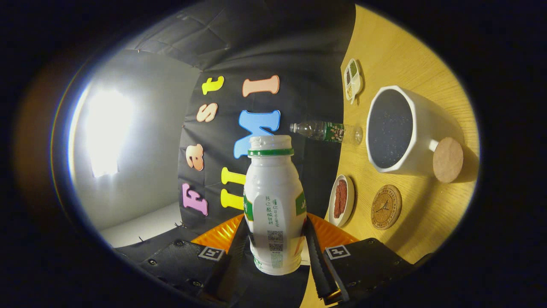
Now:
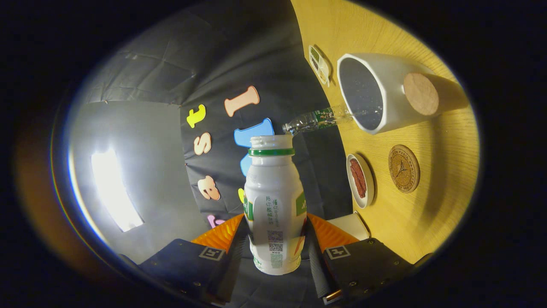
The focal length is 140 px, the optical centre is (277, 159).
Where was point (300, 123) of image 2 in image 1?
[308, 128]
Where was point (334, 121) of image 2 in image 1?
[341, 139]
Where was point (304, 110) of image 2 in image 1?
[316, 116]
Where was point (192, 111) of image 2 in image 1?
[210, 79]
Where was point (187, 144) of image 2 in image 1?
[192, 108]
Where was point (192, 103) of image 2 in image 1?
[213, 72]
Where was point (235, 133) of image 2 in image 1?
[242, 113]
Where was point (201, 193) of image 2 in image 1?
[186, 159]
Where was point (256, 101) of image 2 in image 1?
[275, 90]
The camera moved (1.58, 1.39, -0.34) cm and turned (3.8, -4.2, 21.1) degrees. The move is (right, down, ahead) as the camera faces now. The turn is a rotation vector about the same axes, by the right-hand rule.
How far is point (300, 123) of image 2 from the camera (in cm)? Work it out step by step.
Same point in image 1: (308, 128)
Lens distortion: too large to triangulate
Estimated depth ≈ 40.4 cm
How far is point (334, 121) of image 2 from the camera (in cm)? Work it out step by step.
Same point in image 1: (341, 139)
Lens distortion: too large to triangulate
Estimated depth ≈ 36.6 cm
